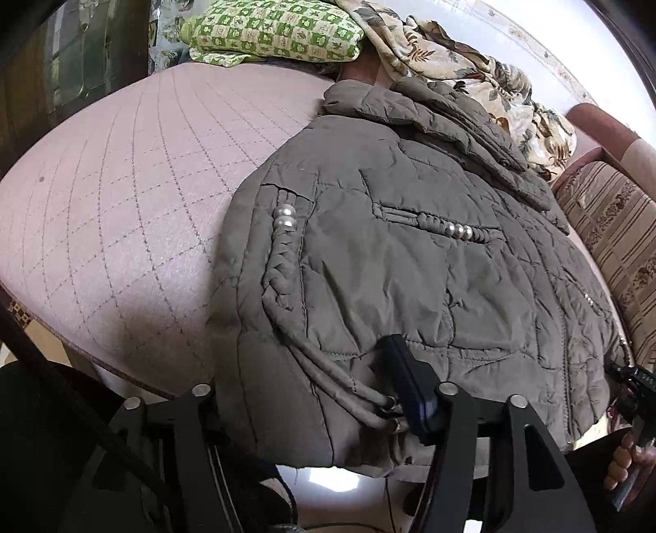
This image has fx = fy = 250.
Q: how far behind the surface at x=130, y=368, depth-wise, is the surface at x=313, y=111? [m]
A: 0.241 metres
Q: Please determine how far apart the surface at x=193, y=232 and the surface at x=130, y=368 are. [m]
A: 0.090 metres
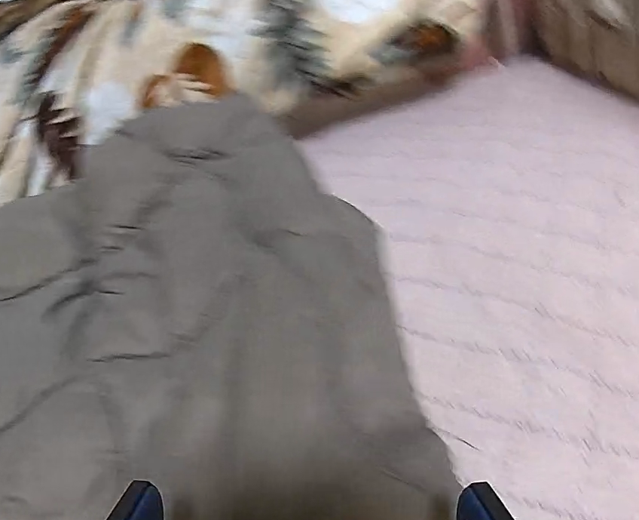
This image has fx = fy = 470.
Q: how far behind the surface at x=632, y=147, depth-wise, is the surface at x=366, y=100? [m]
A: 0.148 metres
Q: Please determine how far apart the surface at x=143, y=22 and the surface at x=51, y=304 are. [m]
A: 0.342 metres
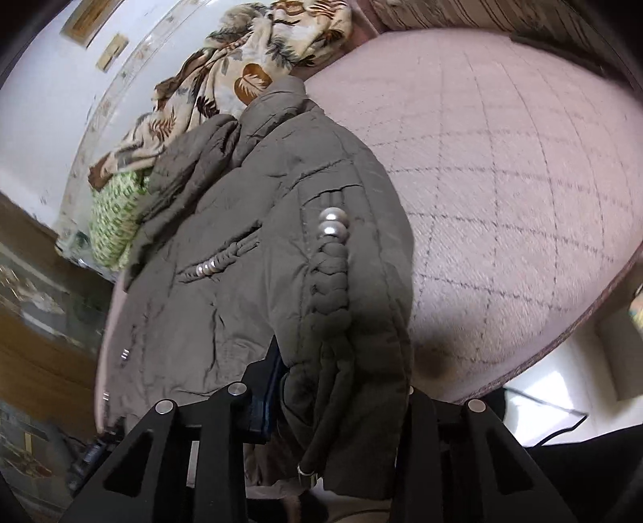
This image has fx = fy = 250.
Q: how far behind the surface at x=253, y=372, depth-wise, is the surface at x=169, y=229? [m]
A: 0.249 metres
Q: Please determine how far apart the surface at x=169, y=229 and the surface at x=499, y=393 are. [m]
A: 0.417 metres
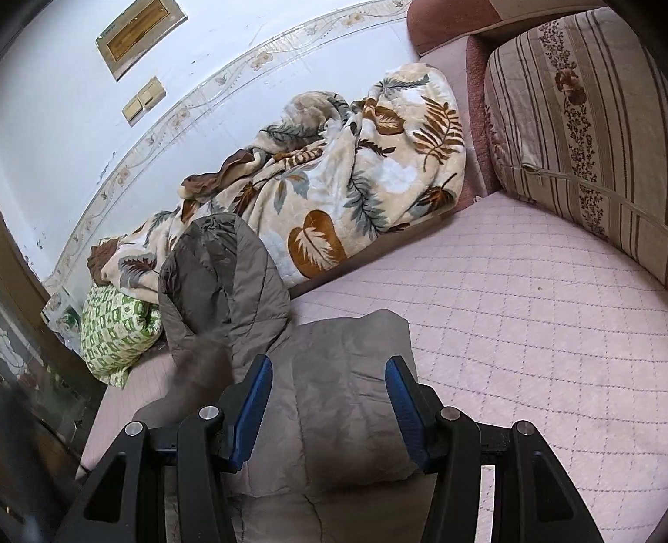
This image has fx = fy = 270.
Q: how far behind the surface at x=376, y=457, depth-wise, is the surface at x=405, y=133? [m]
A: 0.317 metres
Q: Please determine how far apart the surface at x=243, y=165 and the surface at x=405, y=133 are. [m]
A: 0.362 metres
